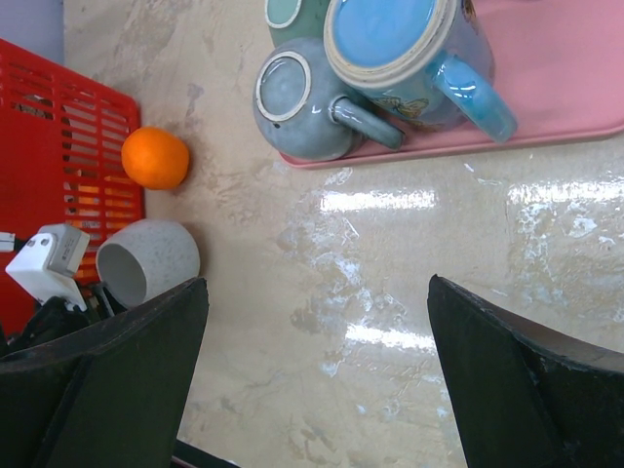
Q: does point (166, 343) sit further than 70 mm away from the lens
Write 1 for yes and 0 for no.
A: 1
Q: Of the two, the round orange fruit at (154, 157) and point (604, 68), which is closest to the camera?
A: Checking the round orange fruit at (154, 157) against point (604, 68), the one with less depth is point (604, 68).
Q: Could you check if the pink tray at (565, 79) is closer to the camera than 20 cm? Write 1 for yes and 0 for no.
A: 0
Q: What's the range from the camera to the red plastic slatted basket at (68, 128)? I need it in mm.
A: In camera coordinates, the red plastic slatted basket at (68, 128) has a depth of 450 mm.
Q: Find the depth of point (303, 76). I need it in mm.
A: The camera is separated from point (303, 76) by 277 mm.
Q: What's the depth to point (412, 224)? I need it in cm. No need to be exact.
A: From where the picture was taken, point (412, 224) is about 33 cm away.
